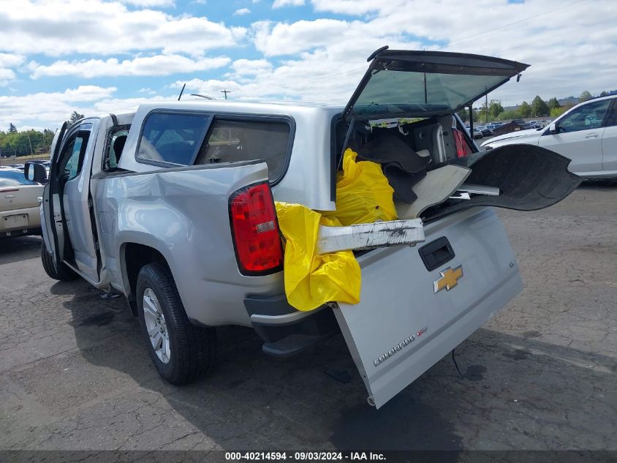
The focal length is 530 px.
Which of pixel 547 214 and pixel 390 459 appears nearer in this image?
pixel 390 459

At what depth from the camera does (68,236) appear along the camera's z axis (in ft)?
17.7

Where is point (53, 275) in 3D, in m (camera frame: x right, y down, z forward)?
(-3.23, 0.56, 6.65)

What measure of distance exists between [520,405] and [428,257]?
106cm

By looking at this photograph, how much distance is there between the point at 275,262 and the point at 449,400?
4.76 feet

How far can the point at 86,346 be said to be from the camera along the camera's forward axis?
4.66 m

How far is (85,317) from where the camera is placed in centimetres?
542

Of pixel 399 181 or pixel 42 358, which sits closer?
pixel 399 181

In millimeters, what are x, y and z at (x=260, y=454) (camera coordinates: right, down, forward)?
(-263, 1226, 2891)

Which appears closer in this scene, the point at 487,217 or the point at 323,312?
the point at 323,312

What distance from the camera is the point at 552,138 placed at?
10973 millimetres

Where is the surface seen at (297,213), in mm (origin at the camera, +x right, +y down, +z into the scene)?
(-61, -98, 2820)

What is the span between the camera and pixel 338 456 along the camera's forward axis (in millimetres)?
2816

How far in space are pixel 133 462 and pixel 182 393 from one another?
77 centimetres

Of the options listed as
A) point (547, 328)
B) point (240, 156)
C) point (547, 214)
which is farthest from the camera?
point (547, 214)

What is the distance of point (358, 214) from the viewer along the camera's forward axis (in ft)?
10.6

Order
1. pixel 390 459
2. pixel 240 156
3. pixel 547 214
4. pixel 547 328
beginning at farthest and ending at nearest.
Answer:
1. pixel 547 214
2. pixel 547 328
3. pixel 240 156
4. pixel 390 459

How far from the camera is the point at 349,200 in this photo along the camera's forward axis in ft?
10.6

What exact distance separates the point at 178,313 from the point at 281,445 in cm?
110

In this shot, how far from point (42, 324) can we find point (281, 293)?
11.8ft

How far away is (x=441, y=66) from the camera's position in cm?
340

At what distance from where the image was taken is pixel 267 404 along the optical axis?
3.42 m

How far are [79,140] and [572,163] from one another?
31.0 ft
